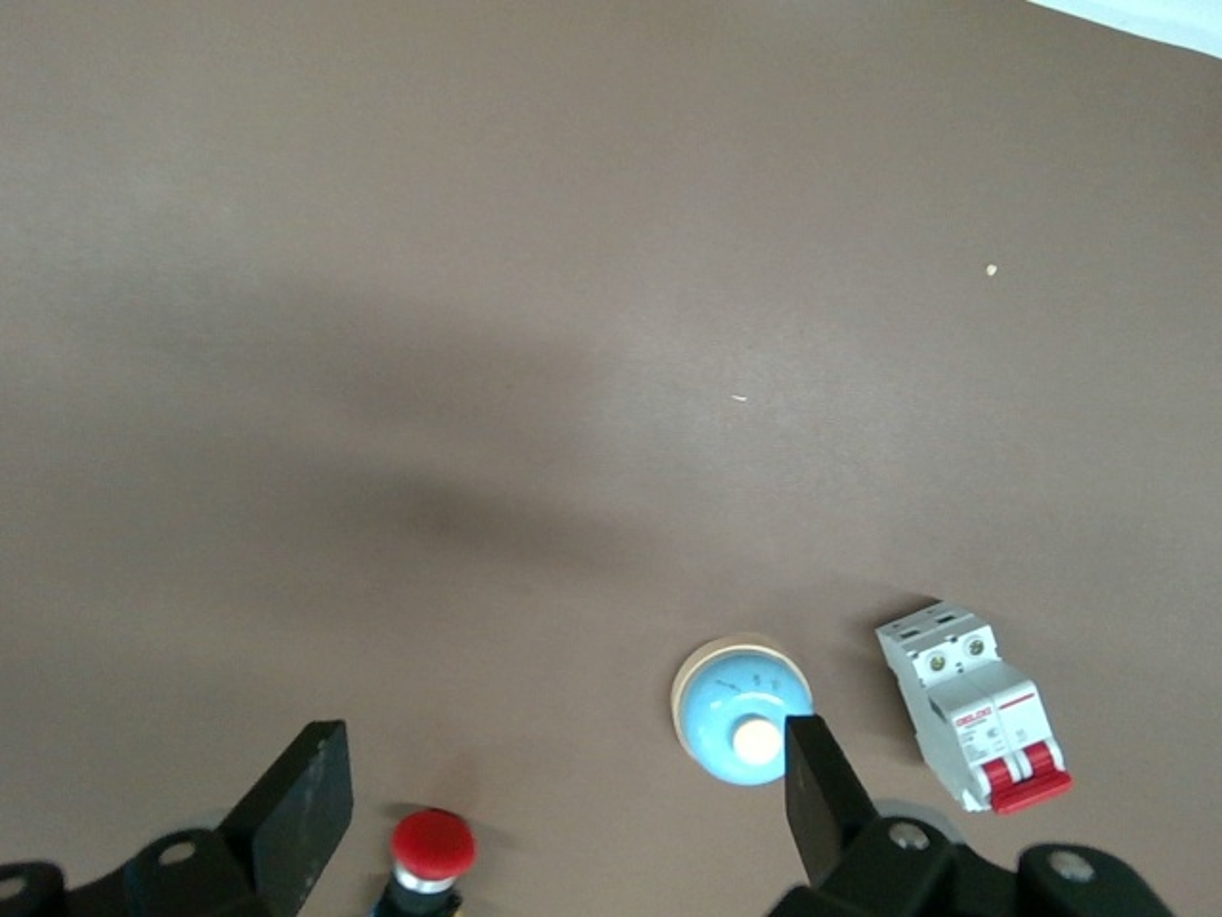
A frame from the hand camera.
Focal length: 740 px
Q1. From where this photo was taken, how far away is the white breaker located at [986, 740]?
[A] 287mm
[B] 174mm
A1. A

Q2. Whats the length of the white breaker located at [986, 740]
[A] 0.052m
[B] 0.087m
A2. B

